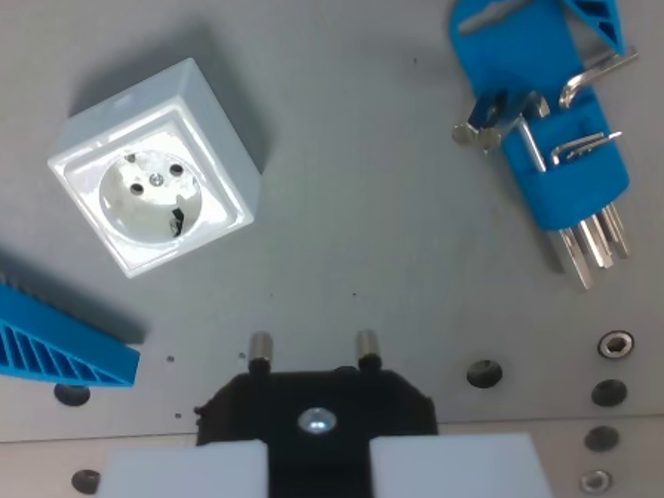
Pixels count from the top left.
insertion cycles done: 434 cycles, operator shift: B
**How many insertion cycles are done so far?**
434 cycles are done so far.

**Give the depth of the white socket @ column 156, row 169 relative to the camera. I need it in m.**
0.365 m.

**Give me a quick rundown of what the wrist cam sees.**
A grey work surface with several round holes, seen from above, with the gripper at the bottom edge. A white boxed power socket sits at upper left and a blue holder with metal hex keys is at upper right. Part of a ribbed blue piece shows at the left edge.

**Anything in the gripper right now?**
No, nothing visible between the fingers.

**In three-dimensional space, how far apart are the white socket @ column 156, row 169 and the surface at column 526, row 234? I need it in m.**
0.175 m.

